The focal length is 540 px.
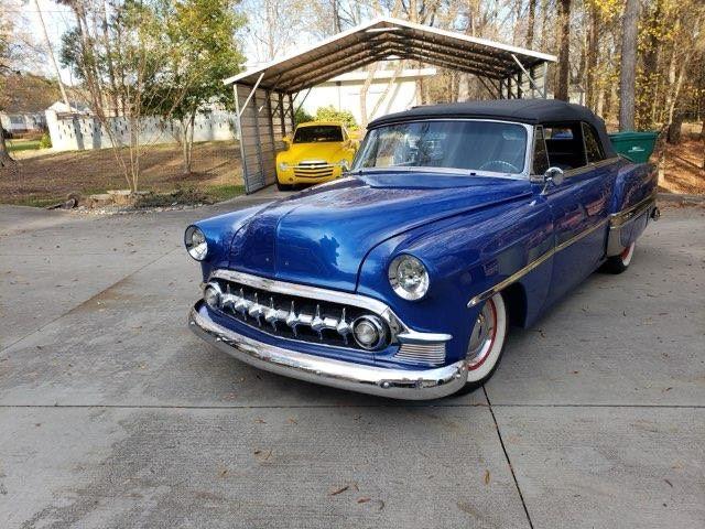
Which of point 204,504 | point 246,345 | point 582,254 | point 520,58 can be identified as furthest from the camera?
point 520,58

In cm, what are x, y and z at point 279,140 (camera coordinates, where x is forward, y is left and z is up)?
(1644, 223, 376)

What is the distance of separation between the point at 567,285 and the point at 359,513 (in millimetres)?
2454

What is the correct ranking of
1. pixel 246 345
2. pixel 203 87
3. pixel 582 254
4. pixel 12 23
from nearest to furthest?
pixel 246 345 < pixel 582 254 < pixel 203 87 < pixel 12 23

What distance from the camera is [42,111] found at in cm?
6550

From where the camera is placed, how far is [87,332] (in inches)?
174

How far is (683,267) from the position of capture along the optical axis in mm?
5590

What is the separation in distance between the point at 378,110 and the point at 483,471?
74.9 feet

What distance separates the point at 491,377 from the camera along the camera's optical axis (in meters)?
3.36

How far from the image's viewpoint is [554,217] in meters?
3.51

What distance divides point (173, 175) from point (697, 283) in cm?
1491

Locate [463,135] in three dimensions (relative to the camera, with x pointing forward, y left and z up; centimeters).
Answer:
(389, -80, 93)

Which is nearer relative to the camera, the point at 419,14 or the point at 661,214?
the point at 661,214

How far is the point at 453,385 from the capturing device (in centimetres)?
262

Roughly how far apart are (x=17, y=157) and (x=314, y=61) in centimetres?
2013

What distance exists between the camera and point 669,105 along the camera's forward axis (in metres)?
12.2

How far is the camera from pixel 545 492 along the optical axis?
236 cm

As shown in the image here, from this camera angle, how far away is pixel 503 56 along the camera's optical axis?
13.1m

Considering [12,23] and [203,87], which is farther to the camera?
[12,23]

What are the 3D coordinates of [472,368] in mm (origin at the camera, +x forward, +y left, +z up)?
(3135, -692, -603)

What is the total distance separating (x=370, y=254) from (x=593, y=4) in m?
12.7

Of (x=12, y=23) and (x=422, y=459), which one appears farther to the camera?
(x=12, y=23)

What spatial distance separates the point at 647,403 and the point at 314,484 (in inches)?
75.0
